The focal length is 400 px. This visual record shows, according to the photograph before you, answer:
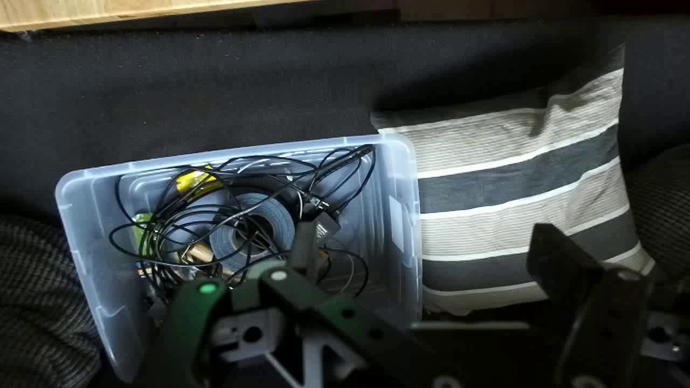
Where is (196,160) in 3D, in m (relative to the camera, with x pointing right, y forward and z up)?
(-0.235, 0.615, 0.054)

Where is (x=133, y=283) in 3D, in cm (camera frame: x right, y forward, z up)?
(-40.8, 75.7, -16.9)

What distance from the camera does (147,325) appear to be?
0.79 m

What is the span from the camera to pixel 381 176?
2.569ft

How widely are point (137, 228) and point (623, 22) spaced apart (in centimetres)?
95.1

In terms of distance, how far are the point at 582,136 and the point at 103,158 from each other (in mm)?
811

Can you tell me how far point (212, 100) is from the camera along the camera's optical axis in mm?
665

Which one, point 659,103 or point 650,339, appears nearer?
point 650,339

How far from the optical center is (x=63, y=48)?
1.960 ft

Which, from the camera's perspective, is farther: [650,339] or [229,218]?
[229,218]

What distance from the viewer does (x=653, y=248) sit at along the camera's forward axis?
0.72 metres

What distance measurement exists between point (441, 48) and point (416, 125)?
0.14 metres

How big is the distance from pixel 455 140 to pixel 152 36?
0.51m

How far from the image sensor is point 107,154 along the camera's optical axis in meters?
0.67

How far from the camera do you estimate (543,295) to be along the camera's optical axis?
2.493 ft

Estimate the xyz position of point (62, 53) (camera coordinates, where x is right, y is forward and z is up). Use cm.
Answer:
(-43.2, 60.0, 21.6)

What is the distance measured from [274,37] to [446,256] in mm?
486

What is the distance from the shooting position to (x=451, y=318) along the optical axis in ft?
2.65

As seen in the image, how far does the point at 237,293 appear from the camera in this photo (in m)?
0.11

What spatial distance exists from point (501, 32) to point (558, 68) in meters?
0.13
